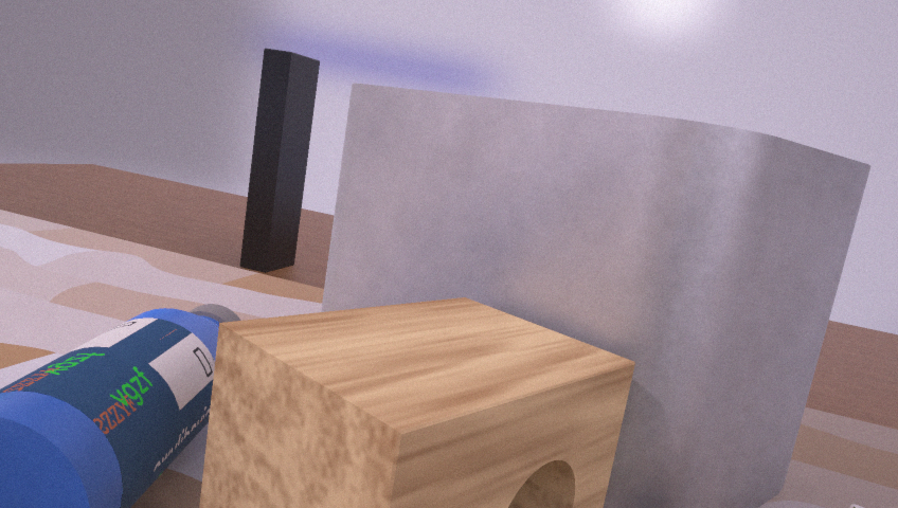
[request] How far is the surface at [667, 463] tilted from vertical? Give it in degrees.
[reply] 0 degrees
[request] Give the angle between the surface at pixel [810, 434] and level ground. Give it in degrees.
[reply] 0 degrees
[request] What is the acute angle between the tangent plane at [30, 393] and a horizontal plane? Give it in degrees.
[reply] 3 degrees
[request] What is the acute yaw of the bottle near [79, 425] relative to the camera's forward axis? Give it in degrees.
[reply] 0 degrees
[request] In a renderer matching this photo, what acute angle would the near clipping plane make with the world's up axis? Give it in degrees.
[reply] 10 degrees
